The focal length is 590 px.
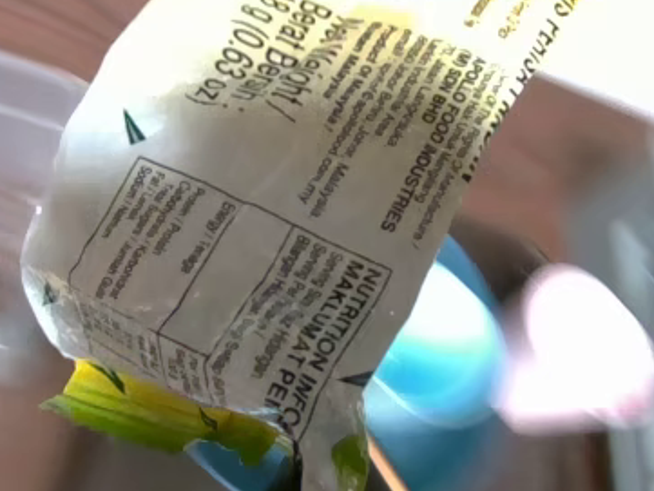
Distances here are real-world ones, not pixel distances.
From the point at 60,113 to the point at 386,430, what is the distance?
9.29 inches

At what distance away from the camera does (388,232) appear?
0.266 feet

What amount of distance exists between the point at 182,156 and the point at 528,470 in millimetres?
352

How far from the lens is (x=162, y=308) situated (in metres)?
0.08

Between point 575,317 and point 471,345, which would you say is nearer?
point 471,345

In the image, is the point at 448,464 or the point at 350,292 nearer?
the point at 350,292

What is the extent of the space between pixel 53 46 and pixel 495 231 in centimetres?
34.0

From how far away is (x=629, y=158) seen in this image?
21.88 inches

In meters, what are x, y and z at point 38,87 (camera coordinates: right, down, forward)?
(-0.135, -0.074, 0.277)

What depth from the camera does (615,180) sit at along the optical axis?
44.2 centimetres

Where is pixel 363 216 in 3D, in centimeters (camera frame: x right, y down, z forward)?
(0.5, -0.4, 8.2)

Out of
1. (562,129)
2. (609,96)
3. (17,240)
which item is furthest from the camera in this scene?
(609,96)

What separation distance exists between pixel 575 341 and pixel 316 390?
29.0 centimetres

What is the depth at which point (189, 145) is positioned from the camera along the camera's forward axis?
8.6cm

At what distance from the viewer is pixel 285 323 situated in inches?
3.15

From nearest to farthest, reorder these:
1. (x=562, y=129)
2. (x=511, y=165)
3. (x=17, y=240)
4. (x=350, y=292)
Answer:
(x=350, y=292), (x=17, y=240), (x=511, y=165), (x=562, y=129)

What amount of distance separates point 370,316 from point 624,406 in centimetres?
28.8

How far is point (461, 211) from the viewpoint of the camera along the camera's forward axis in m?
0.45

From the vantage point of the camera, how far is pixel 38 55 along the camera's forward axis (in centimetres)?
38.9

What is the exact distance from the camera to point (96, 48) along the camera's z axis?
0.41m

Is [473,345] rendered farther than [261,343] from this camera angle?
Yes

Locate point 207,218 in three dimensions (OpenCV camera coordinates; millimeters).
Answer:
(-17, -4, 83)

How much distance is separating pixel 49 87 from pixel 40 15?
167mm
